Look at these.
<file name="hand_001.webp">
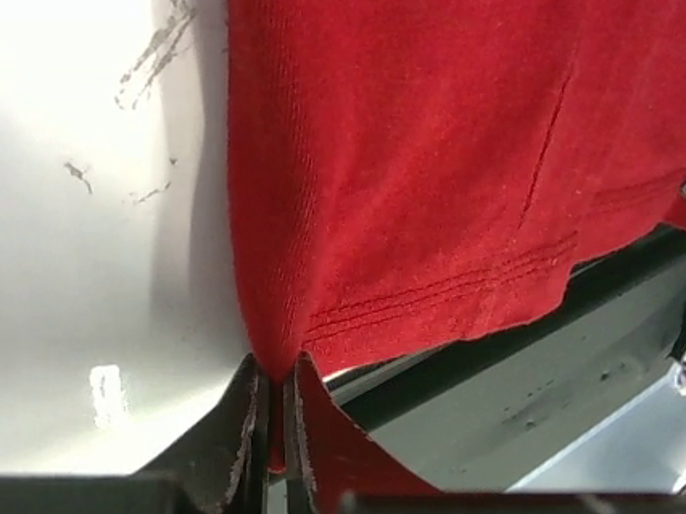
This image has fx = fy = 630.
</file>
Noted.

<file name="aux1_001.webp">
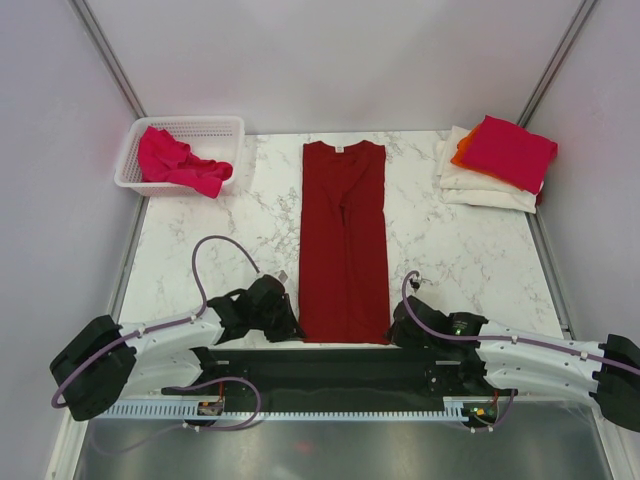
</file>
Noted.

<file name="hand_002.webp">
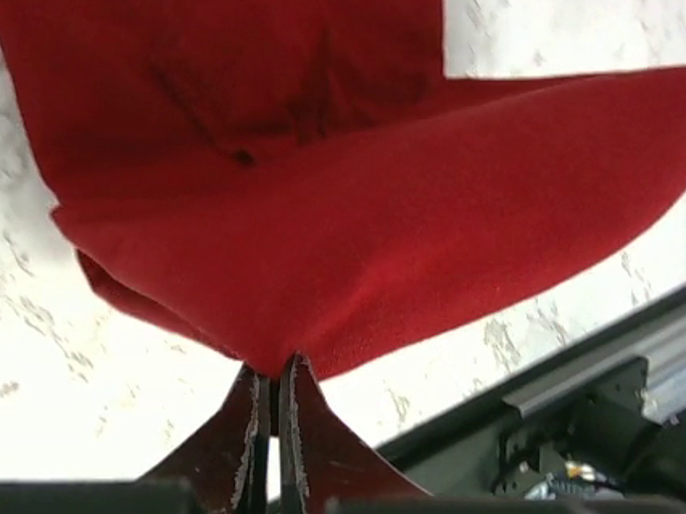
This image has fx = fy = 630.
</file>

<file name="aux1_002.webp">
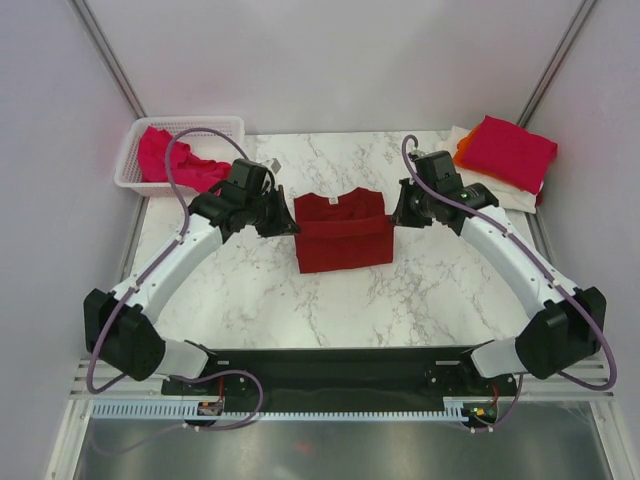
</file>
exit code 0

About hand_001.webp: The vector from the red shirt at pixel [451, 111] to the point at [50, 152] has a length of 3in.
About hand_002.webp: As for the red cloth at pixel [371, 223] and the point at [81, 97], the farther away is the point at [81, 97].
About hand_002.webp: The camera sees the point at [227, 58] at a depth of 12in.
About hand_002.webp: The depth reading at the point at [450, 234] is 7in.
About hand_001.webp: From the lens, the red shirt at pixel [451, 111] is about 6in away.
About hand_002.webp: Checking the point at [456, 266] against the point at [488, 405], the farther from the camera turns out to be the point at [488, 405].
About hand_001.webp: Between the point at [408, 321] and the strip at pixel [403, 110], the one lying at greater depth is the point at [408, 321].
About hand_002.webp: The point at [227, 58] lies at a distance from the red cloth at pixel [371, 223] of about 6in.
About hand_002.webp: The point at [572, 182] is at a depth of 8in.
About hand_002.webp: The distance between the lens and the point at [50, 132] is 10in.
